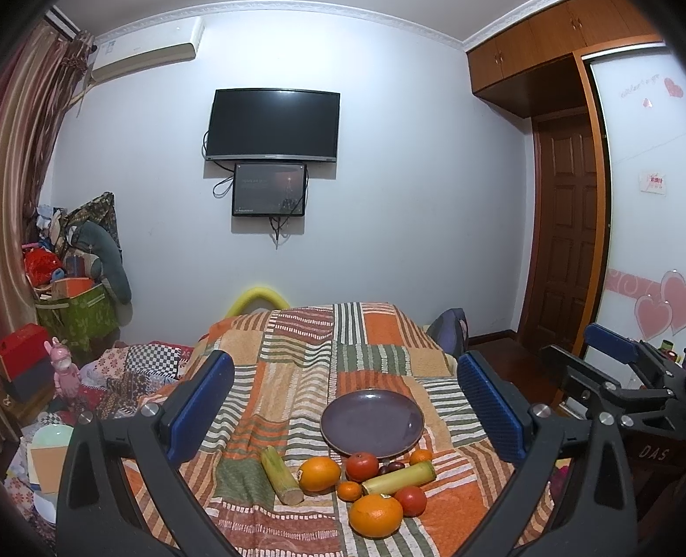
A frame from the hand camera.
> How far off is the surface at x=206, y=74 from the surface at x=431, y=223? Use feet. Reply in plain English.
5.8 ft
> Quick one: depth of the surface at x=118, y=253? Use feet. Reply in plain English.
About 3.8 ft from the camera.
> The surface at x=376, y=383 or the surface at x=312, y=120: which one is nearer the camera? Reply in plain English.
Pretty sure it's the surface at x=376, y=383.
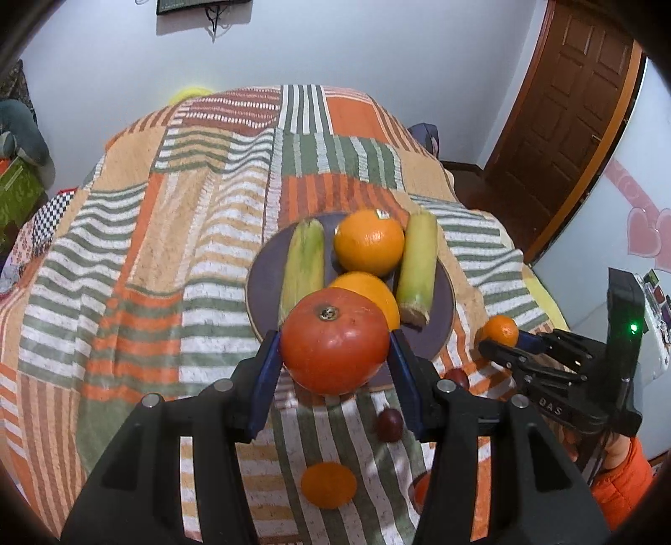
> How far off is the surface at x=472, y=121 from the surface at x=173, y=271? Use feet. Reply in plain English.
6.7 ft
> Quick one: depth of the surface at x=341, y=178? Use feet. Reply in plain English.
About 1.1 ft from the camera.
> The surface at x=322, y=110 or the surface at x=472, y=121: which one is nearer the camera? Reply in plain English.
Pretty sure it's the surface at x=322, y=110.
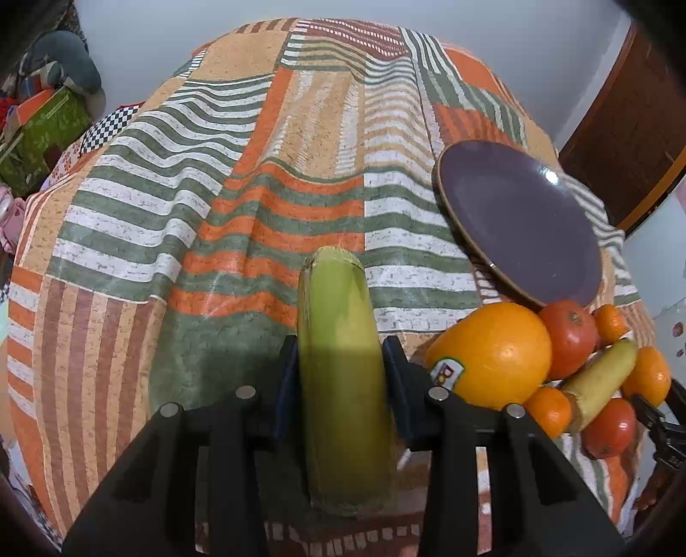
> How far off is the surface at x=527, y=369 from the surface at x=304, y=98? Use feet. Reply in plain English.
0.9 ft
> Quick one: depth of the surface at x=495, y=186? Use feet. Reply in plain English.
About 0.7 ft from the camera.
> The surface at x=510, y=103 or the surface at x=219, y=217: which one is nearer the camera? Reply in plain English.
Pretty sure it's the surface at x=219, y=217.
